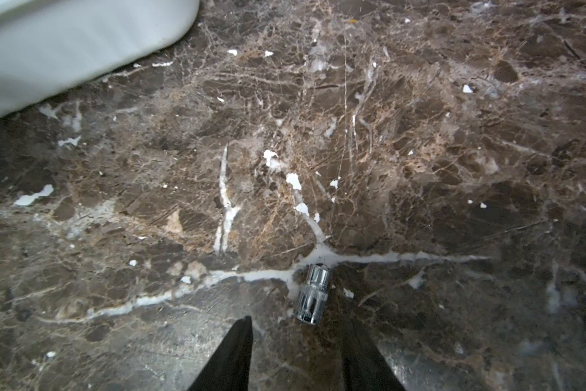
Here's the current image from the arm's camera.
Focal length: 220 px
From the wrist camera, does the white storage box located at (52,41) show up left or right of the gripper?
left

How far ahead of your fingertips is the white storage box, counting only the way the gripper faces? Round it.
approximately 10 centimetres

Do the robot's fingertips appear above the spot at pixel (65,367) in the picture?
yes

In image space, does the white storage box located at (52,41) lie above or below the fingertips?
above

